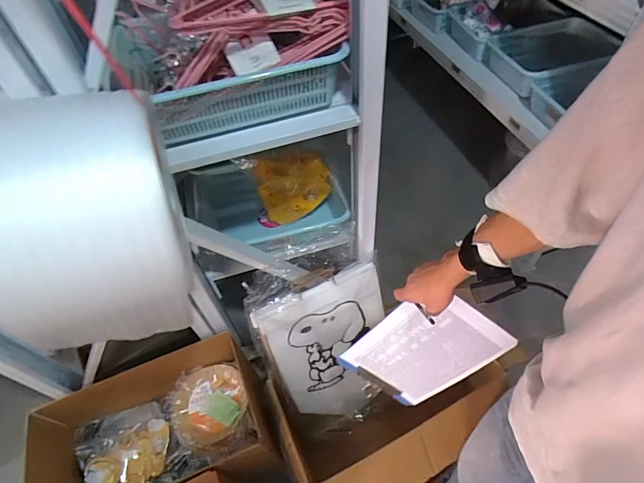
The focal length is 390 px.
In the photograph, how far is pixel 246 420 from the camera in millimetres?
1063

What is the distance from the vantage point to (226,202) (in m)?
1.122

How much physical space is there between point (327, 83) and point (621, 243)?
1.762 feet

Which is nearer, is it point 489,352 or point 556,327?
point 489,352

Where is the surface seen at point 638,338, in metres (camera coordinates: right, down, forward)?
(0.223, 0.068, 0.277)

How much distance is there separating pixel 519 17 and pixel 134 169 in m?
1.618

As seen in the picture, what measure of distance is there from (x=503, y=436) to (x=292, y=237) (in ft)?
2.022

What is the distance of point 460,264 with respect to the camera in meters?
0.578

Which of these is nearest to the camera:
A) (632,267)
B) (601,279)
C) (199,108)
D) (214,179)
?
(632,267)

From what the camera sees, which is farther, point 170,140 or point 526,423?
point 170,140

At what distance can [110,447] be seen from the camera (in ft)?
3.468

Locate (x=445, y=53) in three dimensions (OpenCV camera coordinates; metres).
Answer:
(0.465, -0.706, 1.474)

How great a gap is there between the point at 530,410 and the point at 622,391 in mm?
231

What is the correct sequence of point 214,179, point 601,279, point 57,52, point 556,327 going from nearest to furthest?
point 601,279 → point 57,52 → point 214,179 → point 556,327

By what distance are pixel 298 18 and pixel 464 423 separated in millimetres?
995

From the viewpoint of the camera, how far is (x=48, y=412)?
100.0 centimetres

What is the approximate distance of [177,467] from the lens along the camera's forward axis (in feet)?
3.424

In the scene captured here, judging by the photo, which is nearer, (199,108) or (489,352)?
(199,108)

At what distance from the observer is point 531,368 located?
533 mm

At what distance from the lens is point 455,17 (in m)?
1.488

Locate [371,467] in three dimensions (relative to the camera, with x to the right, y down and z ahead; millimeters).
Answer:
(121, 554, 961)

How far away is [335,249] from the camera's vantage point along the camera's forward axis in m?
1.046

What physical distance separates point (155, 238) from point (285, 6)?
45.2 centimetres
